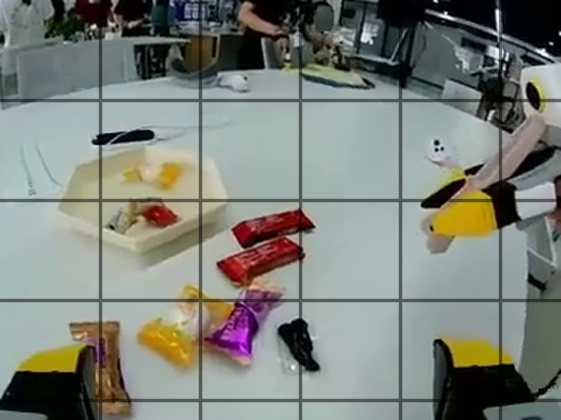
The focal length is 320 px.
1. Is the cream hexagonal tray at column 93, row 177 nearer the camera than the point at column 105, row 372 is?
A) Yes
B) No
B)
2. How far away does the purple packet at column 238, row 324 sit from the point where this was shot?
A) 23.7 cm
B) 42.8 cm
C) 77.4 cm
A)
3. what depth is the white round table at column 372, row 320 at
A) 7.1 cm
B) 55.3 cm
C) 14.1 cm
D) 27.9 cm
D)
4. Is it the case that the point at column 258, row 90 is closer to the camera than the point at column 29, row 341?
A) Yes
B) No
B)
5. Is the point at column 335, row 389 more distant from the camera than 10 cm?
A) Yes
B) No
A)
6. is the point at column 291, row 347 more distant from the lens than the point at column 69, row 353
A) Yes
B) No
A)
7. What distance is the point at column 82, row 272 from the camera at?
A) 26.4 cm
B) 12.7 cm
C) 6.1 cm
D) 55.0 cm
A)
